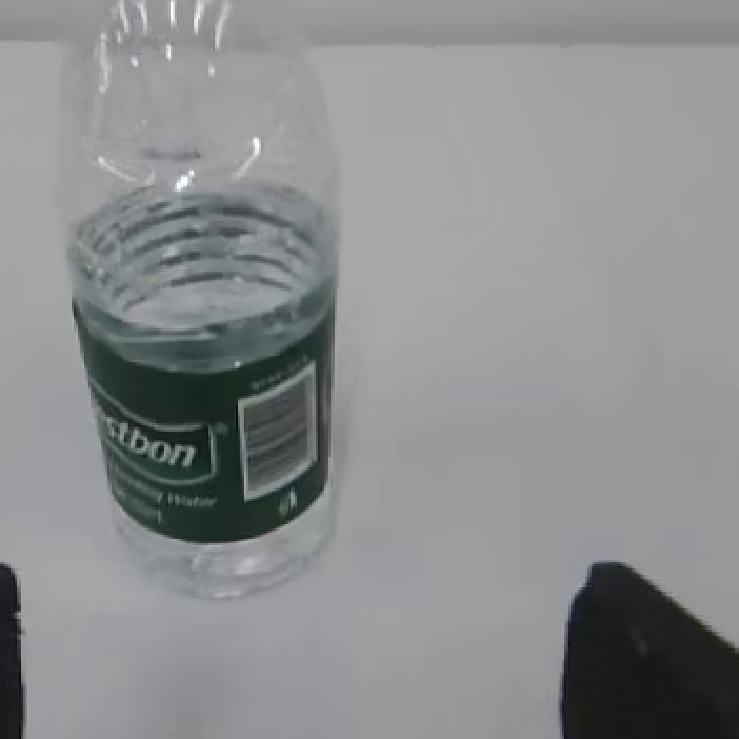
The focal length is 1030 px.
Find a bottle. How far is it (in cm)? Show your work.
Location: (198, 169)
Edges: (68, 257), (337, 257)
Span in pixels = 337 - 68 = 269 px
Actual span: about 5.7 cm
Distance = focal length * actual span / span in pixels = 1030 * 5.7 / 269 = 21.8 cm
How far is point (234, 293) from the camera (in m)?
0.207
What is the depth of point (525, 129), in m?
0.453
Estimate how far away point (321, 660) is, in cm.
25.0
